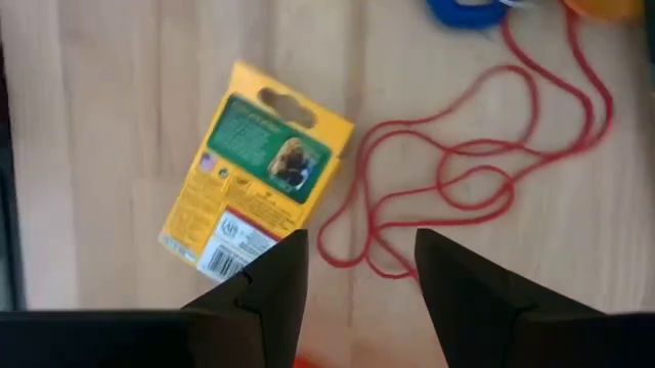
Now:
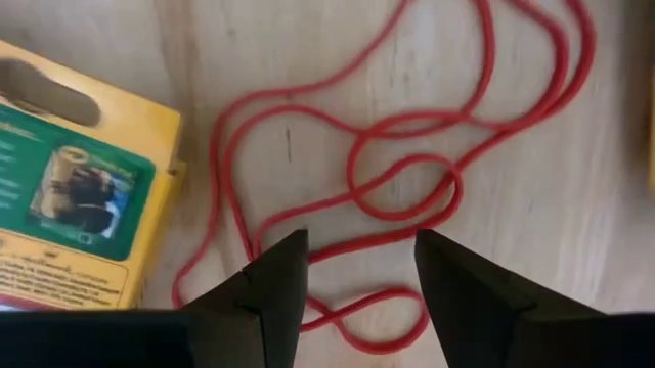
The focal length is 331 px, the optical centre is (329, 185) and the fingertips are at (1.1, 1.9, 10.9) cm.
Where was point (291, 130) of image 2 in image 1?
[405, 144]
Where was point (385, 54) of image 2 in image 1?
[467, 106]
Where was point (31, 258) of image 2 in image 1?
[259, 194]
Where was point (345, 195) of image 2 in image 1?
[433, 188]
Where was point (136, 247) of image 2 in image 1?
[310, 198]
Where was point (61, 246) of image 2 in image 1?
[275, 190]
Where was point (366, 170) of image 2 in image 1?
[449, 173]
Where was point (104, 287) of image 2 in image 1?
[288, 218]
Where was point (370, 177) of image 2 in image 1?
[451, 178]
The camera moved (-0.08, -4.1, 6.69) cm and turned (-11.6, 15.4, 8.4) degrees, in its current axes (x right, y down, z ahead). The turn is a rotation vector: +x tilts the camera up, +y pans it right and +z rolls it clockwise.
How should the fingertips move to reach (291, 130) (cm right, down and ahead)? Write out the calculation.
Match in image 1: (405, 144)
Lens distortion: small
Corrected for the turn = (405, 144) rotated by (11.6, -15.4, -8.4) degrees = (304, 70)
Shift in y = 70 - 130 = -60 px
Pixels from centre = 70 - 185 = -115 px
Depth = (focal length · move down - pixels from centre · move ahead) / shift = (331 · (-4.1) - (-115) · 6.69) / (-60) = (-1357.1 - (-769.35)) / (-60) = -587.75 / (-60) = 9.8 cm
Right of the camera = (x - centre x) · depth / focal length = (291 - 329) · 9.8 / 331 = -1.1 cm
Down from the camera = (y - centre y) · depth / focal length = (130 - 185) · 9.8 / 331 = -1.6 cm
From the fingertips = (right, down, depth) - fingertips = (-1.1, -1.6, 9.8) - (1.1, 1.9, 10.9) = (-2.2, -3.5, -1.1) cm
Between the fingers? no
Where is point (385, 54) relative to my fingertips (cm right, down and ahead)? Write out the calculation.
Match in image 1: (467, 106)
Lens distortion: small
Corrected for the turn = (467, 106) rotated by (11.6, -15.4, -8.4) degrees = (360, 25)
Shift in y = 25 - 54 = -29 px
Pixels from centre = 25 - 185 = -160 px
Depth = (focal length · move down - pixels from centre · move ahead) / shift = (331 · (-4.1) - (-160) · 6.69) / (-29) = (-1357.1 - (-1070.4)) / (-29) = -286.7 / (-29) = 9.9 cm
Right of the camera = (x - centre x) · depth / focal length = (385 - 329) · 9.9 / 331 = 1.7 cm
Down from the camera = (y - centre y) · depth / focal length = (54 - 185) · 9.9 / 331 = -3.9 cm
From the fingertips = (right, down, depth) - fingertips = (1.7, -3.9, 9.9) - (1.1, 1.9, 10.9) = (0.6, -5.8, -1.0) cm
Between the fingers? no
